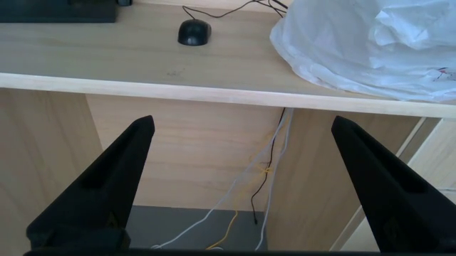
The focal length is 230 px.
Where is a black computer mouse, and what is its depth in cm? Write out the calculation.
Location: (195, 28)
Opposite edges: (179, 32), (210, 32)
Apparent span = 210 - 179 = 31 px
True span ≈ 5.2 cm
Depth = focal length * true span / apparent span = 230 * 5.2 / 31 = 38.6 cm
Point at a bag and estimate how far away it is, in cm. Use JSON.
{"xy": [388, 53], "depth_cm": 22.7}
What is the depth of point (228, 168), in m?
0.99
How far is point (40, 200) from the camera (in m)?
0.63
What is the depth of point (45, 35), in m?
0.38
